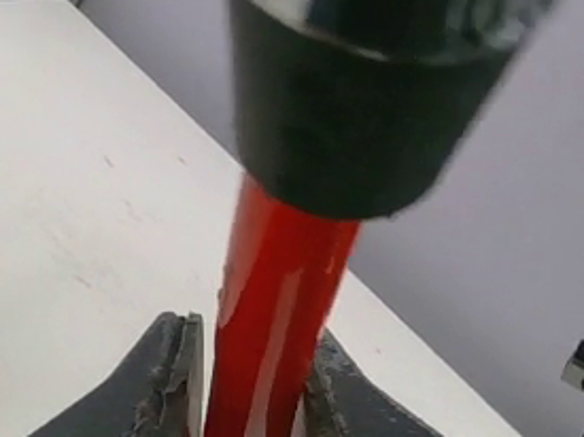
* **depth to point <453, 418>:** 70.2cm
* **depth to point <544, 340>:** 78.0cm
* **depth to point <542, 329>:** 77.9cm
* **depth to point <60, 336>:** 48.8cm
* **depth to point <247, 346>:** 10.2cm
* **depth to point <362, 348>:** 69.2cm
